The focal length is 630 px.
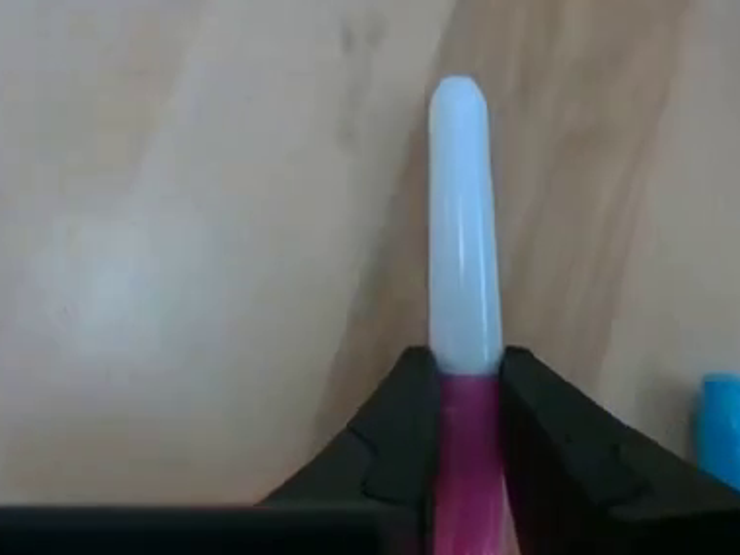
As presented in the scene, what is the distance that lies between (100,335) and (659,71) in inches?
4.51

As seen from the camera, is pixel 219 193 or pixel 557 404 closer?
pixel 557 404

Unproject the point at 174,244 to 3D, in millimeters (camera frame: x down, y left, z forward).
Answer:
(-6, 33, 111)

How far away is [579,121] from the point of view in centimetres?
11.8

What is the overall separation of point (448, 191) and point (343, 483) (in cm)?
5.7

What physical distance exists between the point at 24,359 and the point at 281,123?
0.058m

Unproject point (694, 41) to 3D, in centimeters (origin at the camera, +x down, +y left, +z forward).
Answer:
(-4.7, -6.5, 12.1)

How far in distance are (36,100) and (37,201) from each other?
1.8cm

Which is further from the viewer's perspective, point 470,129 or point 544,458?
point 470,129

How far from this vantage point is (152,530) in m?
0.036

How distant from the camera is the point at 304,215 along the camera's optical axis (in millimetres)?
113

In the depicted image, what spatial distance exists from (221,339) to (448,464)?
1.72 inches

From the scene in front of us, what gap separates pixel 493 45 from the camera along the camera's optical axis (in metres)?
0.118

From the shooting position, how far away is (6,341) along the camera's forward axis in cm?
10.8

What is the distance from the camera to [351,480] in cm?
6.3

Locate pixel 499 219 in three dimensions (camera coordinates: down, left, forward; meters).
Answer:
(-0.011, -0.024, 0.115)

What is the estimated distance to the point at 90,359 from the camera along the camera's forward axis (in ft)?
0.355

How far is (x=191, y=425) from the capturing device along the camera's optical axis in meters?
0.108

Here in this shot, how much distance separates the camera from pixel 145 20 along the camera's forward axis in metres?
0.114

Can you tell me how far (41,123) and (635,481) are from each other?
10.7 cm

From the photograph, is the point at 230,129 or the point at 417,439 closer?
the point at 417,439
